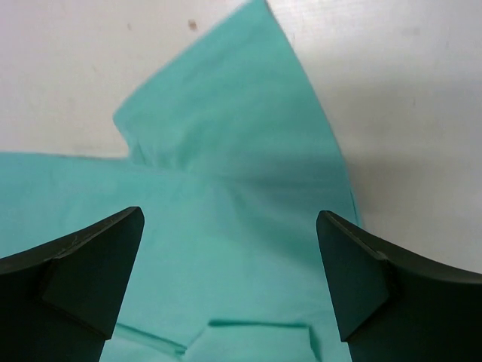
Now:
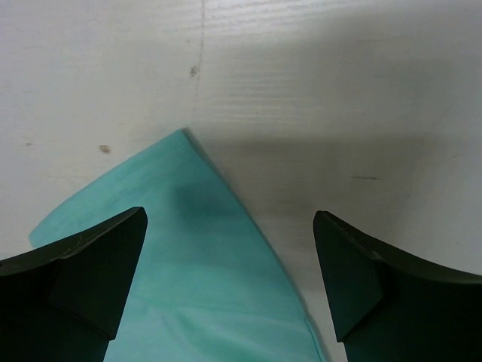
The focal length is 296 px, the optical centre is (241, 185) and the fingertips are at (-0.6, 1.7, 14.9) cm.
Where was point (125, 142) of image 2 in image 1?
[210, 17]
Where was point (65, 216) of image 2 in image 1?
[150, 91]
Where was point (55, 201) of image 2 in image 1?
[143, 79]
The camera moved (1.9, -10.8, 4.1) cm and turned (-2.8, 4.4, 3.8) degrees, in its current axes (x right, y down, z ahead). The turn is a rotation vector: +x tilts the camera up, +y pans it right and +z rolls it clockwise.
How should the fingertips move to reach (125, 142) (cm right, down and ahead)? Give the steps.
Match in image 1: (210, 17)
Lens distortion: small
Without the rotation = (210, 17) rotated by (2.8, -4.4, -3.8) degrees = (173, -2)
Shift in y = -2 − 142 = -144 px
Pixels from centre = -2 − 185 = -187 px
Depth = (focal length × move down − pixels from centre × move ahead) / shift = (296 × (-10.8) − (-187) × 4.1) / (-144) = (-3196.8 − (-766.7)) / (-144) = -2430.1 / (-144) = 16.9 cm
Right of the camera = (x − centre x) × depth / focal length = (125 − 241) × 16.9 / 296 = -6.6 cm
Down from the camera = (y − centre y) × depth / focal length = (142 − 185) × 16.9 / 296 = -2.5 cm
From the fingertips = (right, down, depth) − fingertips = (-6.6, -2.5, 16.9) − (-0.6, 1.7, 14.9) = (-6.0, -4.2, 2.0) cm
If I closed now, would that point be between the fingertips? no
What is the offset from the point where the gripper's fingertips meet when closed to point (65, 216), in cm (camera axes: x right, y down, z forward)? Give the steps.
Match in image 1: (150, 91)
Lens distortion: small
Without the rotation = (150, 91) rotated by (2.8, -4.4, -3.8) degrees = (116, 79)
Shift in y = 79 − 216 = -137 px
Pixels from centre = 79 − 185 = -106 px
Depth = (focal length × move down − pixels from centre × move ahead) / shift = (296 × (-10.8) − (-106) × 4.1) / (-137) = (-3196.8 − (-434.6)) / (-137) = -2762.2 / (-137) = 20.2 cm
Right of the camera = (x − centre x) × depth / focal length = (65 − 241) × 20.2 / 296 = -12.0 cm
Down from the camera = (y − centre y) × depth / focal length = (216 − 185) × 20.2 / 296 = 2.1 cm
From the fingertips = (right, down, depth) − fingertips = (-12.0, 2.1, 20.2) − (-0.6, 1.7, 14.9) = (-11.4, 0.4, 5.3) cm
If I closed now, would that point be between the fingertips? no
